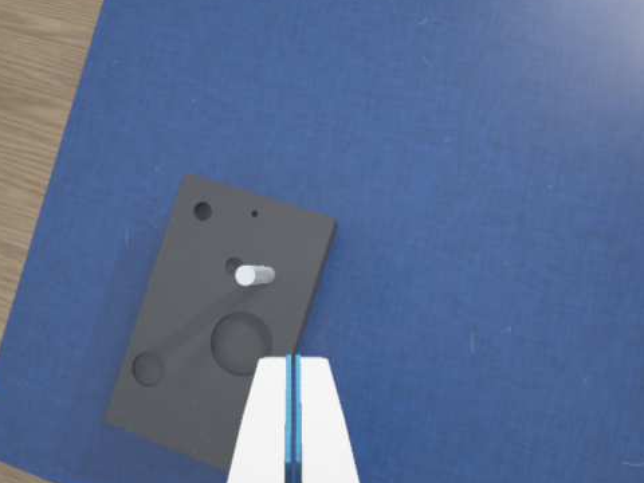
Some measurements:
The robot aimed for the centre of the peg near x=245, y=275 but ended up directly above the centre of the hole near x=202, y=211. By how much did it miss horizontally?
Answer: 6 cm
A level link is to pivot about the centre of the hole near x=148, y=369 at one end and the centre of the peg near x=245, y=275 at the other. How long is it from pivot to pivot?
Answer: 9 cm
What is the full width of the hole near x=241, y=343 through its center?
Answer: 4 cm
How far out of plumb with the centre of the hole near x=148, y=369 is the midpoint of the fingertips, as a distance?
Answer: 12 cm
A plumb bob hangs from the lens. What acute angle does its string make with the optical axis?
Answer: 6 degrees
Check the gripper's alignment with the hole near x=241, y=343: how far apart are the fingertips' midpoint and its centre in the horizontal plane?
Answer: 5 cm
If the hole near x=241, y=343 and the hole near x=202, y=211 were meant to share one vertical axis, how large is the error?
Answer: 8 cm
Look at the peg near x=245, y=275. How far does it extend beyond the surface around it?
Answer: 5 cm
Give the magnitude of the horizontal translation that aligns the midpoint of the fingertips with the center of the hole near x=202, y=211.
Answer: 10 cm
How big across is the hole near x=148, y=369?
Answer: 2 cm
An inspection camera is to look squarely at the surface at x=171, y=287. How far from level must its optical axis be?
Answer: 90 degrees
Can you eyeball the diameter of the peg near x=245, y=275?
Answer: 1 cm
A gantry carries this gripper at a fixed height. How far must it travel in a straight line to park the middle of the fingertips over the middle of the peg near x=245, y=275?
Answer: 4 cm
